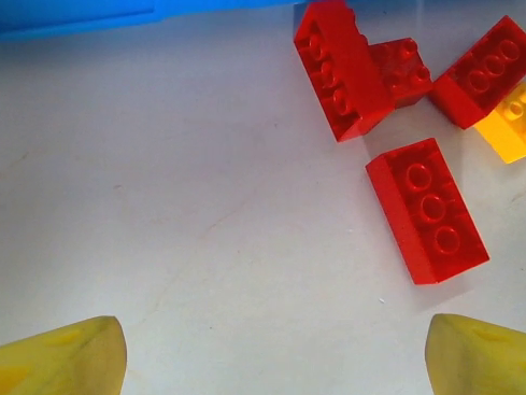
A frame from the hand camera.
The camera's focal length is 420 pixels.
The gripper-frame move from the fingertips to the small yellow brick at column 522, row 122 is 134 millimeters to the right, 2 millimeters up and 149 millimeters forward.
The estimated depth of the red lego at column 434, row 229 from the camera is 195 millimeters.
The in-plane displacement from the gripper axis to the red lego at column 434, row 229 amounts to 74 millimeters to the right and 33 millimeters down.
